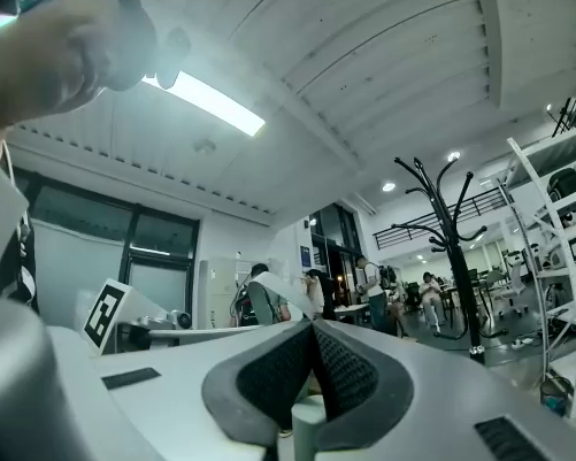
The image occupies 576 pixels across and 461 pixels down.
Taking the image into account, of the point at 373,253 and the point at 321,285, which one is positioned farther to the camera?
the point at 373,253

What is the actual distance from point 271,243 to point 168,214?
181.1cm

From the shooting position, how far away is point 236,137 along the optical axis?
1742mm

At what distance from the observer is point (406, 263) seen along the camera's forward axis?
4.47 metres

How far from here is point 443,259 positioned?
3656 mm

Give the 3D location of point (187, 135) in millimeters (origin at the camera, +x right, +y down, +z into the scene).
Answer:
(-1101, -1019, 1654)

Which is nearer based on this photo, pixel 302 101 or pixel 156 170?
pixel 302 101

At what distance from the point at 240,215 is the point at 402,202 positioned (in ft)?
15.98

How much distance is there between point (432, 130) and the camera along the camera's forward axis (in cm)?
151.7

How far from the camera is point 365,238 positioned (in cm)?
502.7

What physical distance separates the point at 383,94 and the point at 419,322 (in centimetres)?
449.5

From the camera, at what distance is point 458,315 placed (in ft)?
7.27

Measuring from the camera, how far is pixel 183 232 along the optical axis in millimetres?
2586

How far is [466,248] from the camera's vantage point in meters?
3.67

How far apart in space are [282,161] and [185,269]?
2.07 meters

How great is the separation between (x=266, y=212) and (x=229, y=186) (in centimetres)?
92.5

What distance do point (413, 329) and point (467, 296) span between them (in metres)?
3.76

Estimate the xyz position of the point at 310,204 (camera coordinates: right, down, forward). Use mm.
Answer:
(363, -425, 2739)

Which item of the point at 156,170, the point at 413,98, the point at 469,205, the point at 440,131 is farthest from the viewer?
the point at 469,205

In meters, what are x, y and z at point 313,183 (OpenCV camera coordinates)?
(0.367, -0.704, 2.514)

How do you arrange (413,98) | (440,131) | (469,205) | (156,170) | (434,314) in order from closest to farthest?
1. (413,98)
2. (440,131)
3. (156,170)
4. (434,314)
5. (469,205)

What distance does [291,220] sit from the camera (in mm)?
3064

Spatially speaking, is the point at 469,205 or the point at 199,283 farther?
the point at 469,205
